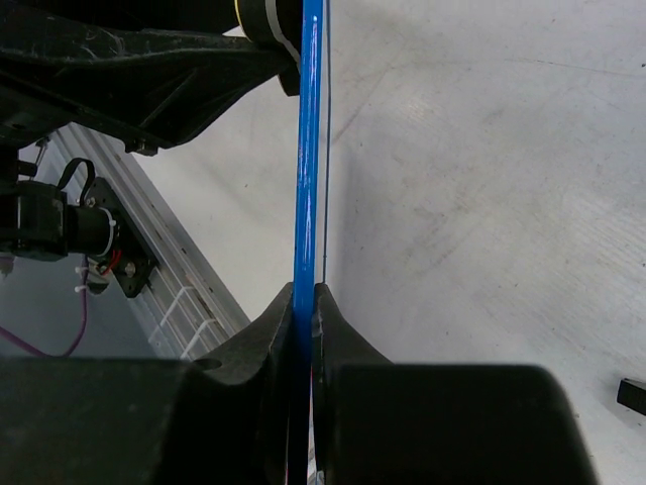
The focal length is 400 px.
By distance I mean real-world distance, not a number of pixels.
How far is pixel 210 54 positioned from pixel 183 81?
0.070 ft

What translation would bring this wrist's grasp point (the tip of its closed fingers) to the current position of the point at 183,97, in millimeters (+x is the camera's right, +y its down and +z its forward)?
(-61, -89, 38)

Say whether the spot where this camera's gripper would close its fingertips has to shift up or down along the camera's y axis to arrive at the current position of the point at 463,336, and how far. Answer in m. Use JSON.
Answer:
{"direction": "down", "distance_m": 0.046}

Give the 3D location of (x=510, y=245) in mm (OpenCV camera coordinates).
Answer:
(127, -2, 268)

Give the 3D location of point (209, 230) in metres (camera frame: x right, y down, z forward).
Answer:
(-0.127, -0.020, 0.441)

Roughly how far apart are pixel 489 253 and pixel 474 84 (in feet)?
0.412

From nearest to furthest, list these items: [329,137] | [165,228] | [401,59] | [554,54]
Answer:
[554,54]
[401,59]
[329,137]
[165,228]

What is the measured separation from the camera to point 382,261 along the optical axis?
0.320 metres

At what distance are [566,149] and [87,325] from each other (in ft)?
2.063

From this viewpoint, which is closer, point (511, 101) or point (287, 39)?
point (287, 39)

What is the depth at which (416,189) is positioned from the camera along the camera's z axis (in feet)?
1.015

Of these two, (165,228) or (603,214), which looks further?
(165,228)

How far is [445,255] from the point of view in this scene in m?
0.292

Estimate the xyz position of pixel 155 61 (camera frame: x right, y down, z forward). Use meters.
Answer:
(-0.069, -0.077, 0.160)

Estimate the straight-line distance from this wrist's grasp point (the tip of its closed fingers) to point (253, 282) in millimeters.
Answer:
256

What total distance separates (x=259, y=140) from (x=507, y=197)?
0.248 m

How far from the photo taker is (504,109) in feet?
0.909

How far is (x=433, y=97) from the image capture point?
307 millimetres

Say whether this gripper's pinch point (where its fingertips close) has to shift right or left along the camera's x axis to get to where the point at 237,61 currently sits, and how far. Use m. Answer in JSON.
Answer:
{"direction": "left", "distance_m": 0.030}

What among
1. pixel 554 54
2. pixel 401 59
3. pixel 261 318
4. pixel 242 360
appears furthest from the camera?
pixel 401 59

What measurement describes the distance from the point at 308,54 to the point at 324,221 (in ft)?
0.779

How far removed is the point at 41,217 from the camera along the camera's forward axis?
1.414ft

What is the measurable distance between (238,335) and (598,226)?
0.242 meters

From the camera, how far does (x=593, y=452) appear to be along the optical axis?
232mm

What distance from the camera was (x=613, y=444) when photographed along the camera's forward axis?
0.749 feet

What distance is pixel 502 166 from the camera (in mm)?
275

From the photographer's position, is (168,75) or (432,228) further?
(432,228)
